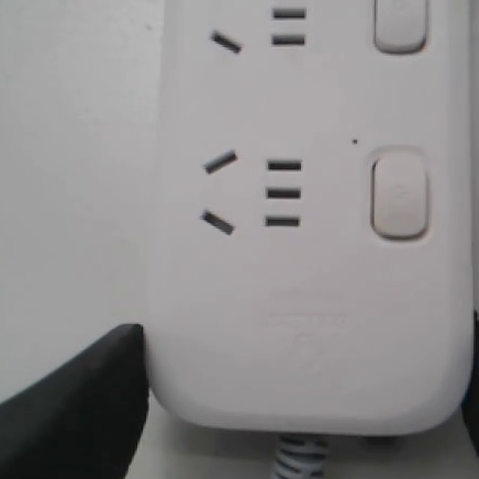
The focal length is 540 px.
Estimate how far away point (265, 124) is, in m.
0.118
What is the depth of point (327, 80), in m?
0.118
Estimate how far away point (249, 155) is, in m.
0.117
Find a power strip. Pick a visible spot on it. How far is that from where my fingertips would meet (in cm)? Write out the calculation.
Where the fingertips would meet: at (309, 383), depth: about 12.0 cm
Power strip: at (304, 276), depth: about 11.2 cm
Ahead = object depth - fingertip depth = 11.2 - 12.0 = -0.8 cm
Right of the fingertips: about -0.1 cm
Down from the fingertips: about -2.4 cm
Total distance = sqrt(ahead^2 + right^2 + down^2) = sqrt((-0.8)^2 + (-0.1)^2 + (-2.4)^2) = 2.5 cm
